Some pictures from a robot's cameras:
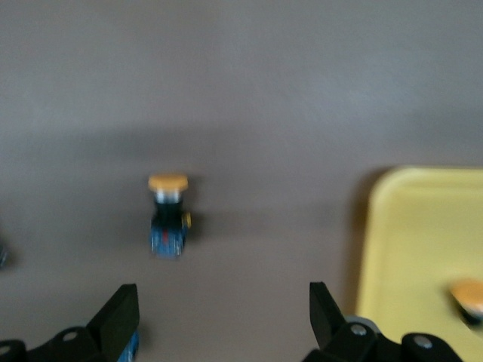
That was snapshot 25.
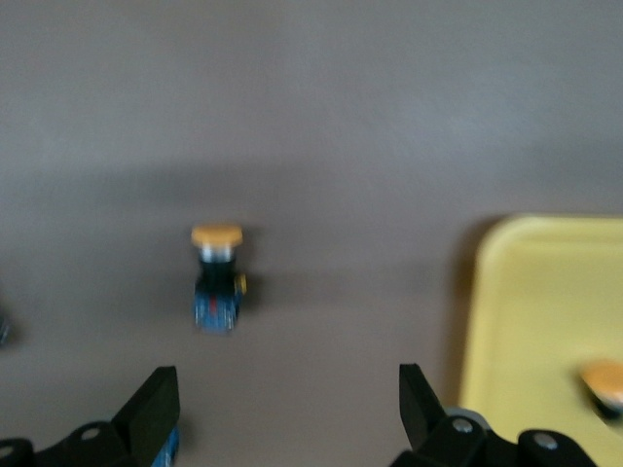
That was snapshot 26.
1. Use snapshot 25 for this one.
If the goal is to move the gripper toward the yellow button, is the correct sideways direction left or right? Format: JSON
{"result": "right"}
